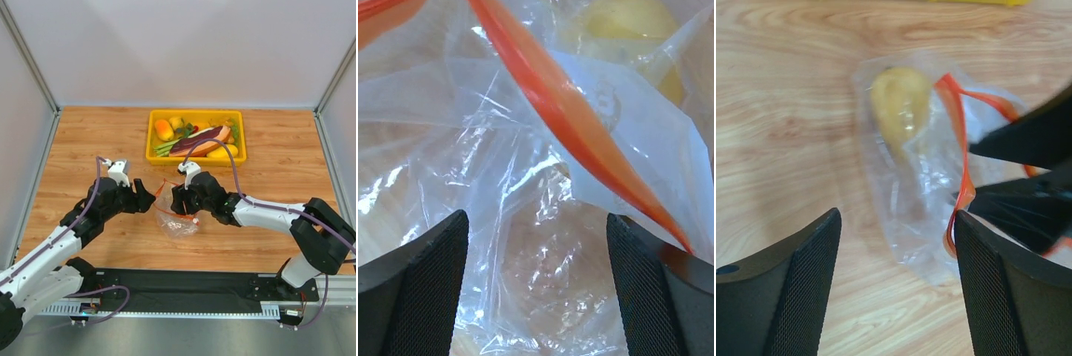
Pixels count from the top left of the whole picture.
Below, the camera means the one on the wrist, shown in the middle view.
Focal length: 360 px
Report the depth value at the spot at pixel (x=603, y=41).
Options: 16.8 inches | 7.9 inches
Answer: 7.9 inches
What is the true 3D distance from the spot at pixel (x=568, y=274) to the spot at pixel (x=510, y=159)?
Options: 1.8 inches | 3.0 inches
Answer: 3.0 inches
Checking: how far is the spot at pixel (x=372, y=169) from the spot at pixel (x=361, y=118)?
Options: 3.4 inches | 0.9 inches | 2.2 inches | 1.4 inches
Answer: 1.4 inches
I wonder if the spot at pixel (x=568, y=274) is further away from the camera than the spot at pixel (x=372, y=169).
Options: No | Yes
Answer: No
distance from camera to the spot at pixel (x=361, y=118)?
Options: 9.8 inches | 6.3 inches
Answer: 9.8 inches
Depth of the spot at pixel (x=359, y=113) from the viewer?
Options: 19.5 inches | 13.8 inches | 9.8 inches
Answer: 9.8 inches
